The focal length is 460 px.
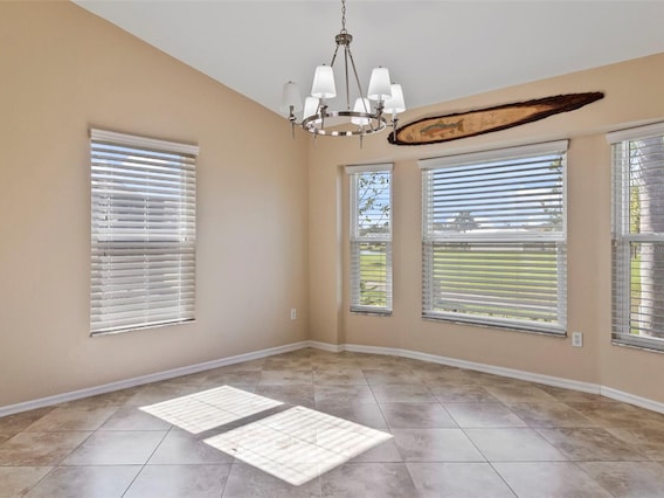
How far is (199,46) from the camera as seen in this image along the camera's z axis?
13.2ft

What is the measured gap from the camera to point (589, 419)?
329 cm

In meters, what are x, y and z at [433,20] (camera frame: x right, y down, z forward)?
(0.74, -1.68, 3.41)

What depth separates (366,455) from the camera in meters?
2.71

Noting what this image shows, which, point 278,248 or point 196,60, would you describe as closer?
point 196,60

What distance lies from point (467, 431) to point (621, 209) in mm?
2146

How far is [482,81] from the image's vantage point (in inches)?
160

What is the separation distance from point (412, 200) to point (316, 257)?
4.26 feet

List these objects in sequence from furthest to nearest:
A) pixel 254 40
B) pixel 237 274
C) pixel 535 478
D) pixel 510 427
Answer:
pixel 237 274 > pixel 254 40 > pixel 510 427 > pixel 535 478

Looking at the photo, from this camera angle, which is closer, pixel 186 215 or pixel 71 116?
pixel 71 116

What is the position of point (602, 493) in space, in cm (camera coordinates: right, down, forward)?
(134, 121, 232)

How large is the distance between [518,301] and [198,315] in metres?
3.02

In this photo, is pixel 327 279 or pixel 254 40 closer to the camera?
pixel 254 40

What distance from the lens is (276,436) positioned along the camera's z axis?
2.96 meters

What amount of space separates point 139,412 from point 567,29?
4.10m

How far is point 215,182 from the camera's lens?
14.8 ft

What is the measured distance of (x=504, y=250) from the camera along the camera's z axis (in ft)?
14.4

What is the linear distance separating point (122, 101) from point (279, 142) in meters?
1.75

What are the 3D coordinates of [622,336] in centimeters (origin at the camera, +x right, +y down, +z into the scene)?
(228, 69, 369)

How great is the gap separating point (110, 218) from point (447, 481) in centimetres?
315

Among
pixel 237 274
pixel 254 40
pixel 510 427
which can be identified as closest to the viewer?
pixel 510 427

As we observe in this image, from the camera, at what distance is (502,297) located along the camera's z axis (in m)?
4.42

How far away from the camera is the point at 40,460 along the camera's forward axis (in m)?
2.60
